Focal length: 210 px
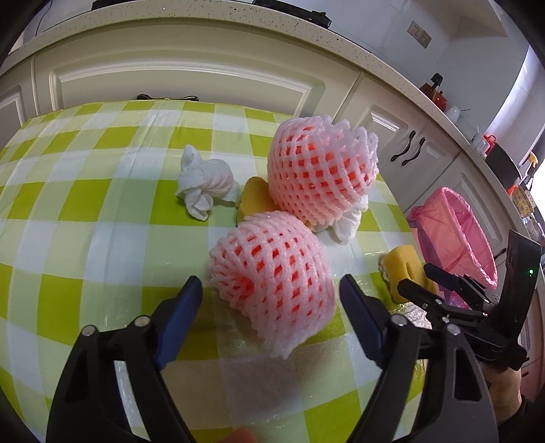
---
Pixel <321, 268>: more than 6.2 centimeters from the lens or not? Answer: yep
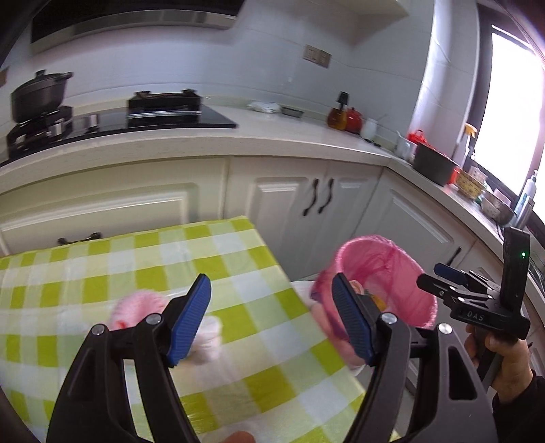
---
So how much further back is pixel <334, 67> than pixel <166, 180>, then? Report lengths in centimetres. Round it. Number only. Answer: 53
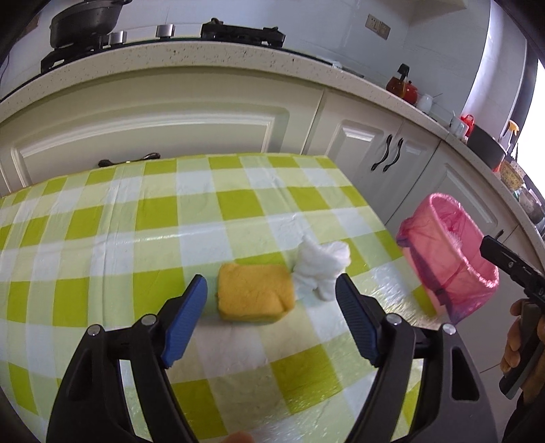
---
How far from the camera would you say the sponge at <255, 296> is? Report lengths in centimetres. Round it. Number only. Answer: 17
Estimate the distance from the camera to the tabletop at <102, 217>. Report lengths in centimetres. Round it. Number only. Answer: 21
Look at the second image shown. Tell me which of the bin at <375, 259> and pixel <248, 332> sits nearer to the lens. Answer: pixel <248, 332>
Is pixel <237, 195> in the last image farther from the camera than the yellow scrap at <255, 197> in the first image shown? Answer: yep
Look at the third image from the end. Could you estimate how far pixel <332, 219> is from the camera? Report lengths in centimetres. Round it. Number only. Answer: 17
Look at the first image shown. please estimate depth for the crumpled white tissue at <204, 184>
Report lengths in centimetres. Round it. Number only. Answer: 16
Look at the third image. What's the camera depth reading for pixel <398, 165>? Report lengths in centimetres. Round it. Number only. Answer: 60
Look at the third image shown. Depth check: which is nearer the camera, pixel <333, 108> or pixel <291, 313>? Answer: pixel <291, 313>
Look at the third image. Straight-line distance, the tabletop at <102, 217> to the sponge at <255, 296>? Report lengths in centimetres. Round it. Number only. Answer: 22
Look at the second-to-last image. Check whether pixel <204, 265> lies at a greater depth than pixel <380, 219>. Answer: nope
